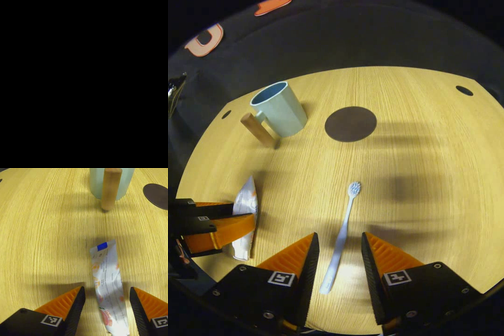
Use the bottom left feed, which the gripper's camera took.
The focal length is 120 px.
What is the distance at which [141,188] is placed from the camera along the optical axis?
0.698ft

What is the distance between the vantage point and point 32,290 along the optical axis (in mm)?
180

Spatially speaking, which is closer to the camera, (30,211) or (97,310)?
(97,310)

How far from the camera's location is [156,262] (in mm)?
169

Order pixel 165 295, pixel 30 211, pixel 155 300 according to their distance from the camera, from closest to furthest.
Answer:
pixel 155 300, pixel 165 295, pixel 30 211

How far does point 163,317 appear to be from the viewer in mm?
64

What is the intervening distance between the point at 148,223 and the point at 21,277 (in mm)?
264

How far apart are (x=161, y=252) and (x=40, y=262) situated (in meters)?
0.214

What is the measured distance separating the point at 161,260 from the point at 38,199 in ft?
0.971

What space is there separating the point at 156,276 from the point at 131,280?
0.045 meters

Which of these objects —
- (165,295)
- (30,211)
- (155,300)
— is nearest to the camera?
(155,300)

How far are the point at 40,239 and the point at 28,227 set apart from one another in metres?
0.047

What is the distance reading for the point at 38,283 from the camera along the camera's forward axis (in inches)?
7.18

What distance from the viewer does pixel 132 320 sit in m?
0.148

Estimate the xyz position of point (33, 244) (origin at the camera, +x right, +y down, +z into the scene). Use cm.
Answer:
(-9.4, -1.4, 20.2)

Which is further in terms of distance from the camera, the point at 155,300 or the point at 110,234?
the point at 110,234

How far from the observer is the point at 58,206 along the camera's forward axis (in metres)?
0.220

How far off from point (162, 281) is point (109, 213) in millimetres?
170

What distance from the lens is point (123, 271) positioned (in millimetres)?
173

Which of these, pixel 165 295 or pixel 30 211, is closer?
pixel 165 295

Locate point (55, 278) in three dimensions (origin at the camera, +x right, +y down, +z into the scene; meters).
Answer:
(-0.048, 0.049, 0.181)

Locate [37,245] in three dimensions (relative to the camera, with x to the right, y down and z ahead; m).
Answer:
(-0.084, -0.012, 0.200)

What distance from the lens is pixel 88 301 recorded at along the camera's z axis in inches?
6.52
